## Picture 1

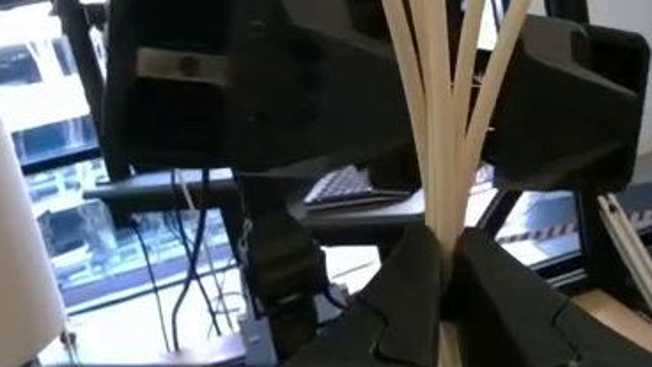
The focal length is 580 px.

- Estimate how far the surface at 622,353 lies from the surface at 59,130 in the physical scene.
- Estimated: 3894 millimeters.
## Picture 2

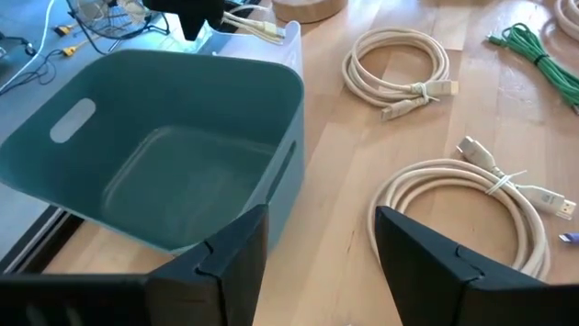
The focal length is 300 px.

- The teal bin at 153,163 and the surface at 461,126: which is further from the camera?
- That would be the teal bin at 153,163.
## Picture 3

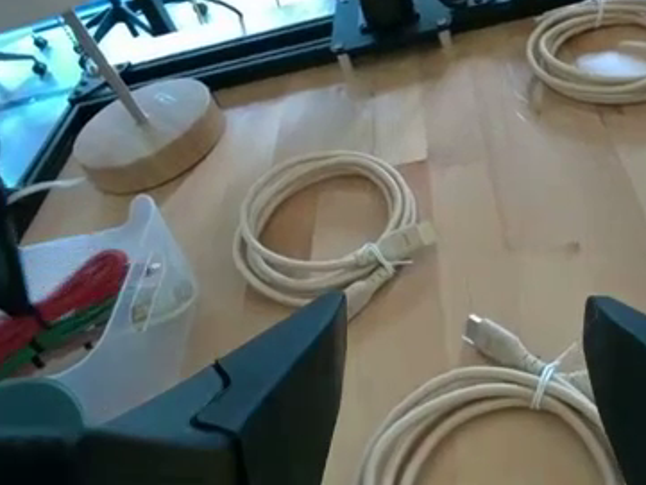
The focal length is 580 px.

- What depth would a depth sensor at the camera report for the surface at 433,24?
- That's 564 millimeters.
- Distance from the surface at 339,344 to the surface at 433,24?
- About 532 millimeters apart.
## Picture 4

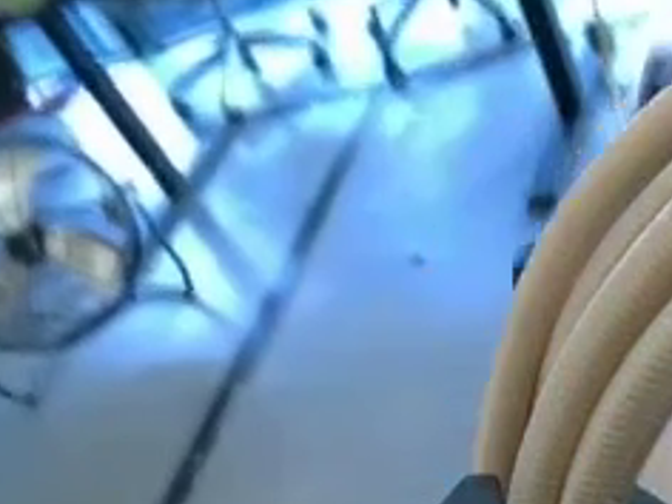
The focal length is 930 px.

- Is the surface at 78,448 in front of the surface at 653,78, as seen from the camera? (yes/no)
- no
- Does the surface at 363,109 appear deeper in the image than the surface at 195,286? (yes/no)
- yes
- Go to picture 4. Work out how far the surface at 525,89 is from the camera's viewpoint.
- Its depth is about 2692 millimeters.
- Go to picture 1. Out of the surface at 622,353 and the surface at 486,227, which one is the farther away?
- The surface at 486,227 sits farther back.
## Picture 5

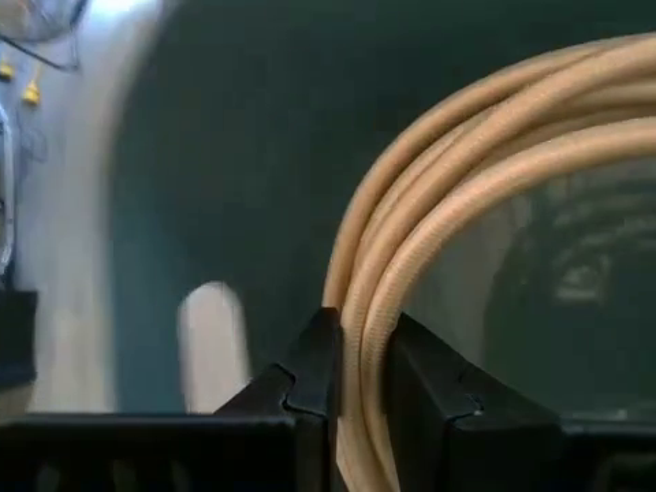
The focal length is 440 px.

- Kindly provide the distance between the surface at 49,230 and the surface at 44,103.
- About 676 millimeters.
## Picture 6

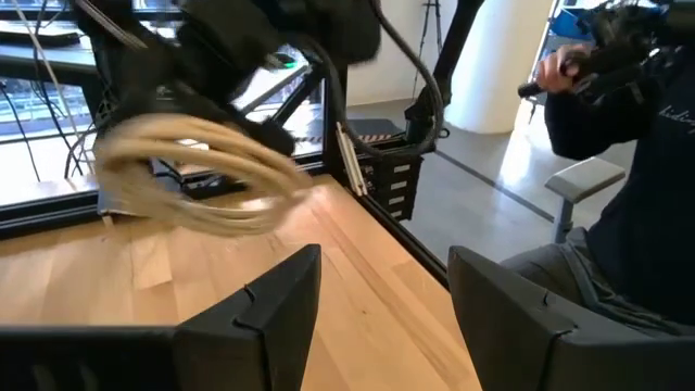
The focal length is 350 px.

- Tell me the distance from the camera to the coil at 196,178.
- The depth is 660 millimeters.
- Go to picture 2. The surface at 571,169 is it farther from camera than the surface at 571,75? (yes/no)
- no
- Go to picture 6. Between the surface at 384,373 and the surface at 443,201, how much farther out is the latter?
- 1946 millimeters.
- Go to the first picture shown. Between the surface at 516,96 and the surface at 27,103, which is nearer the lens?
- Looks like the surface at 516,96.
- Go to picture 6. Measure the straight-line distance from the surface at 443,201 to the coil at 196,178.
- Roughly 1894 millimeters.
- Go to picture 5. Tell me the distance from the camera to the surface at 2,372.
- Its depth is about 2031 millimeters.
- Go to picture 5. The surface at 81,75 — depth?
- 2045 millimeters from the camera.
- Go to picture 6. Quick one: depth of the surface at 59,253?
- Roughly 501 millimeters from the viewpoint.
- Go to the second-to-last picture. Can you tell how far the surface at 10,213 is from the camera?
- Its depth is about 2351 millimeters.
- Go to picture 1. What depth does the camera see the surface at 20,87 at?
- It's 3555 millimeters away.
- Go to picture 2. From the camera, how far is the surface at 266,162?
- Around 361 millimeters.
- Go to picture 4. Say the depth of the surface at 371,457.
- Close to 1798 millimeters.
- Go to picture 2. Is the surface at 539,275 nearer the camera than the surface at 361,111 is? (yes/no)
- yes
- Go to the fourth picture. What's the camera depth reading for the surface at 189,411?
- Roughly 2204 millimeters.
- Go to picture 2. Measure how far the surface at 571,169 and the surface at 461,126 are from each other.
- approx 106 millimeters
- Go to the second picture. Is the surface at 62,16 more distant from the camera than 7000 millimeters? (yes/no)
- no
